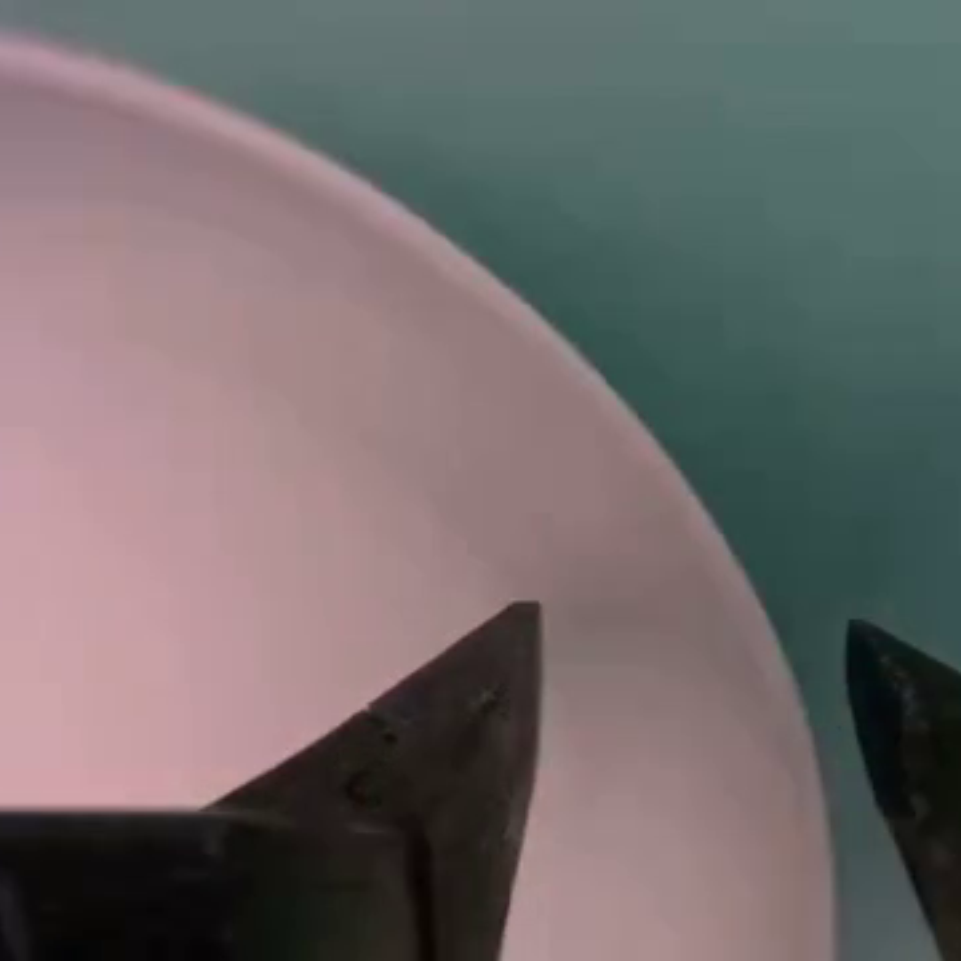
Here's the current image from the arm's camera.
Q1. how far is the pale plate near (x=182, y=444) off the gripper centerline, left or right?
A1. 7.3 centimetres to the left.

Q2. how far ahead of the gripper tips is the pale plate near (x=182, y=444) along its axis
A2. Roughly 2.7 centimetres.

